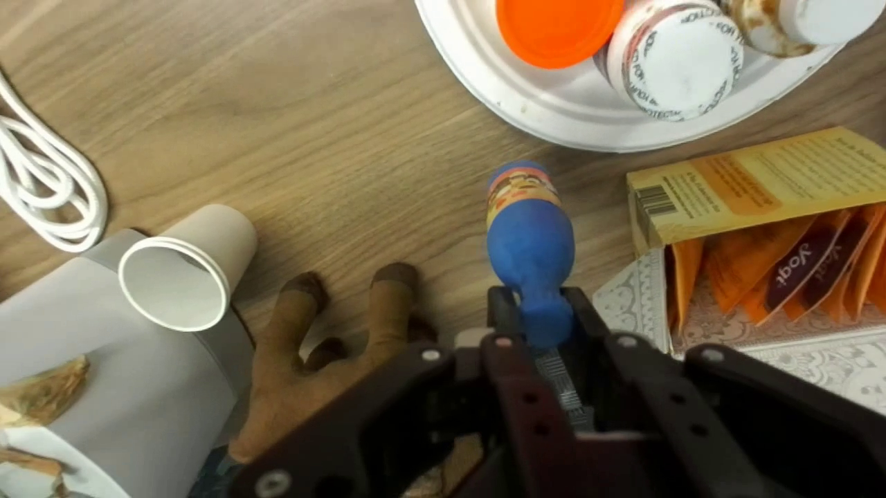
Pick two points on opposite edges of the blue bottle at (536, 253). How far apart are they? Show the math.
Physical span ≈ 3.0 cm
Edges: (490, 260), (573, 249)
Span in the image = √((573 − 490)² + (260 − 249)²) = 84 px
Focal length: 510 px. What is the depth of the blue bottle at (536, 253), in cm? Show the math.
Depth = focal length × physical span / span in the image = 510 × 3.0 / 84 = 18.2 cm
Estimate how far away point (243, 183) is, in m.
0.322
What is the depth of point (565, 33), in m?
0.209
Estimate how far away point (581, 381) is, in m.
0.143
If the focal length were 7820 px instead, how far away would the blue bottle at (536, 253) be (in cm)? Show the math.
Depth = focal length × physical span / span in the image = 7820 × 3.0 / 84 = 279.3 cm
